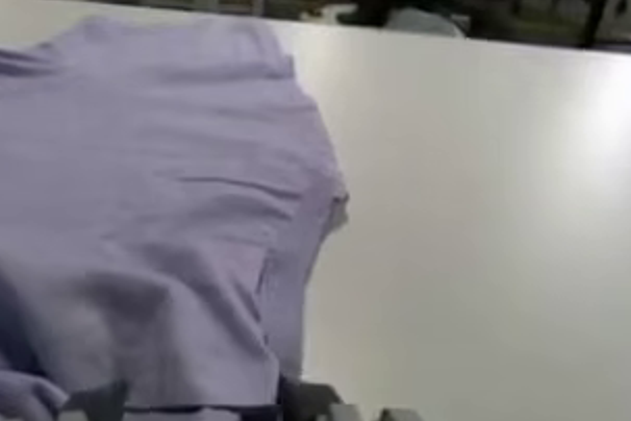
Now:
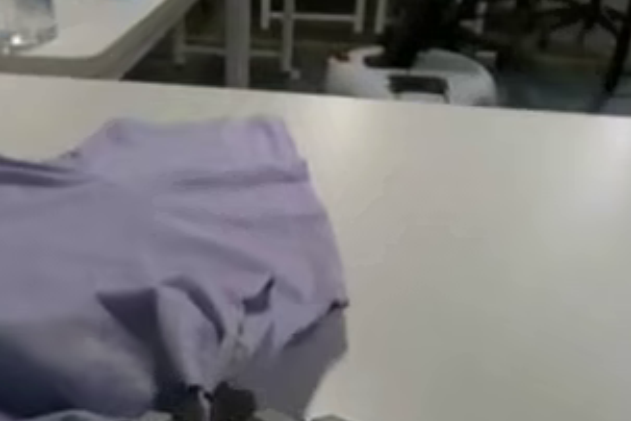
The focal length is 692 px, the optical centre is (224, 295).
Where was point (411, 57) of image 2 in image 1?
[384, 15]
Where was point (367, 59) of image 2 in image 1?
[340, 16]
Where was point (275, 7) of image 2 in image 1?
out of view
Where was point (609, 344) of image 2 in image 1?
[618, 291]
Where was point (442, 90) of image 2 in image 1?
hidden
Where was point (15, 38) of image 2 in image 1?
out of view
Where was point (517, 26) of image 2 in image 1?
out of view
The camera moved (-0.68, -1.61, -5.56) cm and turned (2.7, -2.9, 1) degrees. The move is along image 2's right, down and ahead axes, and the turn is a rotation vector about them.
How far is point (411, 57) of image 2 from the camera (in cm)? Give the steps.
Same point in image 1: (384, 15)
Lens distortion: small
Corrected for the turn = (384, 15) rotated by (-2.7, 2.9, -1) degrees = (414, 46)
Shift in y = 46 - 57 = -11 px
Pixels from centre = 46 - 295 = -249 px
Depth = (focal length · move down - pixels from centre · move ahead) / shift = (692 · (-1.61) - (-249) · (-5.56)) / (-11) = (-1114.12 - 1384.44) / (-11) = -2498.56 / (-11) = 227.1 cm
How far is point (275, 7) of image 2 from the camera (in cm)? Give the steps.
Same point in image 1: out of view, so can't triangulate
Depth ≈ 387.9 cm
